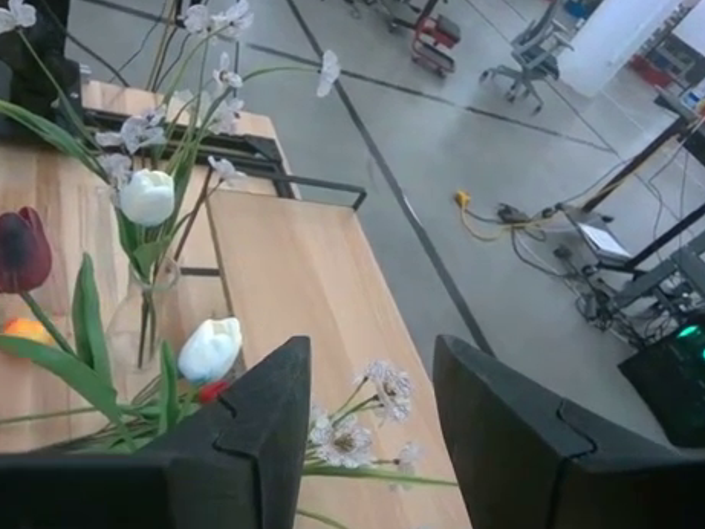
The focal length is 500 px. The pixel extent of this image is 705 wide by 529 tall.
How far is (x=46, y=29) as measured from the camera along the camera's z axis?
555 millimetres

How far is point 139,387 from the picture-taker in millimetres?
512

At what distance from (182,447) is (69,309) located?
554mm

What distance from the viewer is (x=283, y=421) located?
7.1cm

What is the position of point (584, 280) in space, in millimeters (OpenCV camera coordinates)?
(1391, 98, 3050)

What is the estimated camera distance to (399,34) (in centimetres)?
445.3

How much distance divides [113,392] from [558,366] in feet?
7.942

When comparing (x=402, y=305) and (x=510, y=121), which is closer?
(x=402, y=305)

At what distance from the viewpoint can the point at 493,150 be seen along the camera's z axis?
3746mm

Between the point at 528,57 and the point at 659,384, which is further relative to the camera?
the point at 528,57

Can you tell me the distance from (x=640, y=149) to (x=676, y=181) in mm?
1742

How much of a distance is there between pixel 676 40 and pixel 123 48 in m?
5.177

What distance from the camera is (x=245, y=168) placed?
0.826m

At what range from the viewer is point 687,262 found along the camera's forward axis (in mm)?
2642

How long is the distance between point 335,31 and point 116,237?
3644 millimetres

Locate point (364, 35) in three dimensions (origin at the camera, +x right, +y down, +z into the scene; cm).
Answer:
(9.4, -186.3, 405.6)

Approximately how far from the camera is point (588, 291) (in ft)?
9.771

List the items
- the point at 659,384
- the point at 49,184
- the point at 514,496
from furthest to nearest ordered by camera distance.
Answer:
the point at 659,384, the point at 49,184, the point at 514,496

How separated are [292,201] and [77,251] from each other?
26.7 cm

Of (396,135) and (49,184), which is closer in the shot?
(49,184)

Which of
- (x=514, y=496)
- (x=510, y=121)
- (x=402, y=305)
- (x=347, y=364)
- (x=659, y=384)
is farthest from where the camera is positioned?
(x=510, y=121)

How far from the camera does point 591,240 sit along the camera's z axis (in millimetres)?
3145

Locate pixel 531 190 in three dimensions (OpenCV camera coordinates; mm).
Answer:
(1271, -528, 3615)
